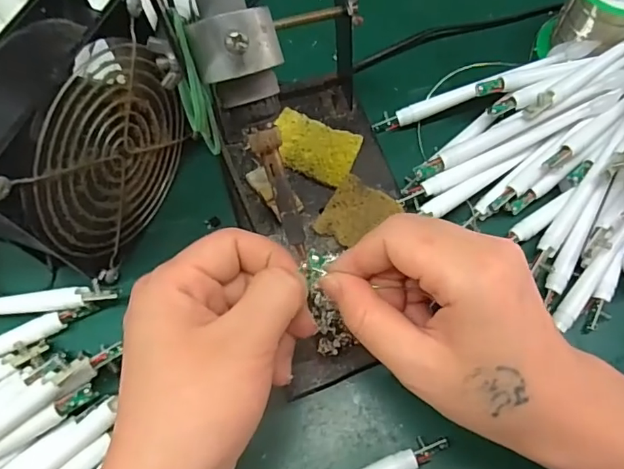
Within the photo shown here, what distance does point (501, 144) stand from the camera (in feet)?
0.99

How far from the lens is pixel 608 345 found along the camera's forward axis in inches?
11.02

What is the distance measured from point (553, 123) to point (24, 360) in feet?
1.09

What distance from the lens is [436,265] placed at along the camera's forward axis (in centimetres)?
18.5

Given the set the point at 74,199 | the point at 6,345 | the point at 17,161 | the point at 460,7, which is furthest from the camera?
the point at 460,7

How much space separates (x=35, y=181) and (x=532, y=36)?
0.34 meters

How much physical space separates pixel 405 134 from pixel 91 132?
0.19 metres

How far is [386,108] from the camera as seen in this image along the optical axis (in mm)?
346

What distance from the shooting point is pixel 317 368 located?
276 mm

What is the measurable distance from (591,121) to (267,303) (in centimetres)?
23.9

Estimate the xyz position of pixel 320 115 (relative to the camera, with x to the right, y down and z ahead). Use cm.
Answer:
(0.7, -8.0, 33.8)

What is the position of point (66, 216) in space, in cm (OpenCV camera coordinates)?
(-11.4, -0.9, 25.3)

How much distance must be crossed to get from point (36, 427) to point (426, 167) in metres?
0.24

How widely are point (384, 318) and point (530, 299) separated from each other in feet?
0.19

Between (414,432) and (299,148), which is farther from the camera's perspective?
(299,148)

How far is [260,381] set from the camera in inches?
7.69

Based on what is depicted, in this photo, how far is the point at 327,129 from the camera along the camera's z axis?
327mm

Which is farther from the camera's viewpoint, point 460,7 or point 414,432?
point 460,7

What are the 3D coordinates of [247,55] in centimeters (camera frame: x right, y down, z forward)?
(-2.1, -6.1, 17.5)

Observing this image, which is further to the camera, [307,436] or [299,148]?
[299,148]

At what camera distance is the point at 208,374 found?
189 millimetres

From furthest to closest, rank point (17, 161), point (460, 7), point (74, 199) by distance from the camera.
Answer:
point (460, 7) → point (74, 199) → point (17, 161)

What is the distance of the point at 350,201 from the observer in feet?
0.99
